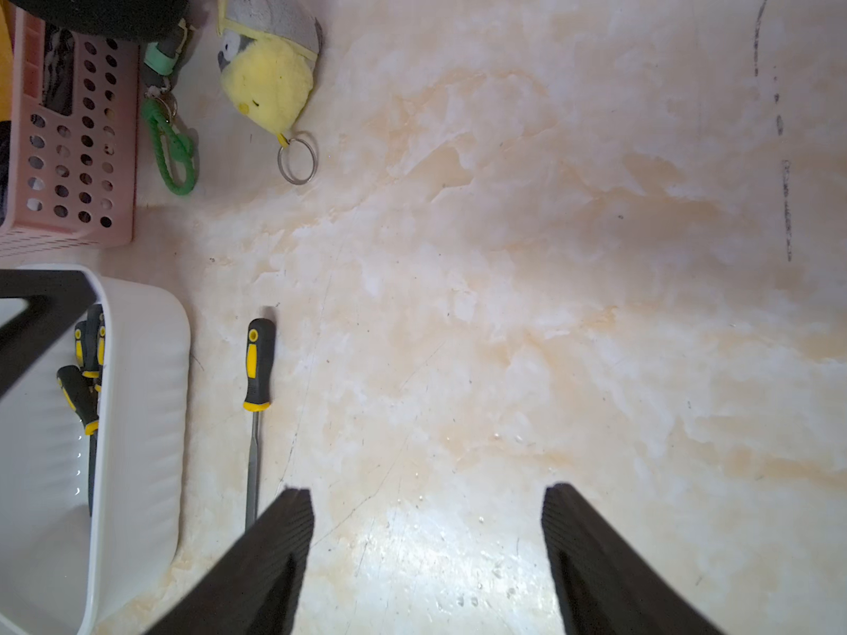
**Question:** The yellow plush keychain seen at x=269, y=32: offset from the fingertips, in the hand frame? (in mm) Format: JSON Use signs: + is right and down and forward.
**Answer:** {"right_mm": -94, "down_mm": -134, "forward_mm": 200}

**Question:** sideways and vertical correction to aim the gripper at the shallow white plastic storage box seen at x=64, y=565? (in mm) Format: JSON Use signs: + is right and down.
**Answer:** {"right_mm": -300, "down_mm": 221}

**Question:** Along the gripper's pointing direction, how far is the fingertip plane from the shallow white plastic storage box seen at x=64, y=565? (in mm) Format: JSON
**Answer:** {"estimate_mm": 113}

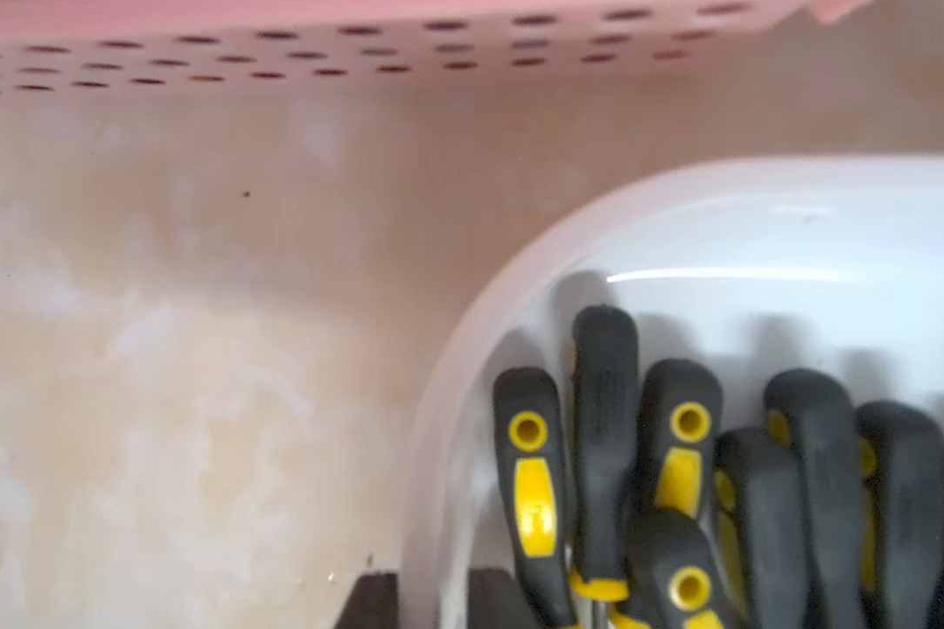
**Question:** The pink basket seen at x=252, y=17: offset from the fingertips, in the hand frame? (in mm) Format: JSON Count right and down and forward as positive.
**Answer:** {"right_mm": -22, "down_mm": -81, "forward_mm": 19}

